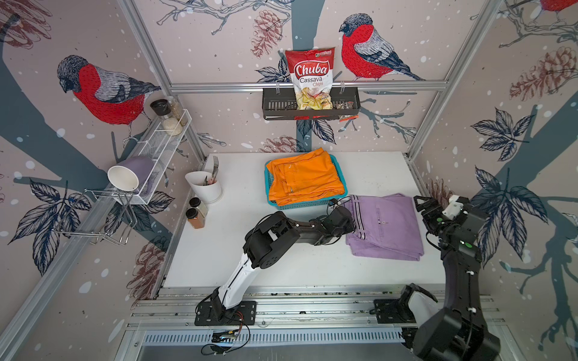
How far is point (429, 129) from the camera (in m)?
1.10
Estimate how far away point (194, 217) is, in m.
0.90
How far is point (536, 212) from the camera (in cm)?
62.5
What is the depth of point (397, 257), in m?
0.87
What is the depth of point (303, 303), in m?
0.78
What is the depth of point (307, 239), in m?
0.67
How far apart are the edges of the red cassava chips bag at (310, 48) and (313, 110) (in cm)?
22.1
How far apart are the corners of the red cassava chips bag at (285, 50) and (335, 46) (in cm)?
18.3
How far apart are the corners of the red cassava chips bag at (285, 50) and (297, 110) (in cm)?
21.9
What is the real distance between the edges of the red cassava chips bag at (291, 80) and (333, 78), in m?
0.16
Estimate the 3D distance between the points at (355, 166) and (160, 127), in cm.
93.1
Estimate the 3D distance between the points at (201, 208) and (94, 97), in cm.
51.7
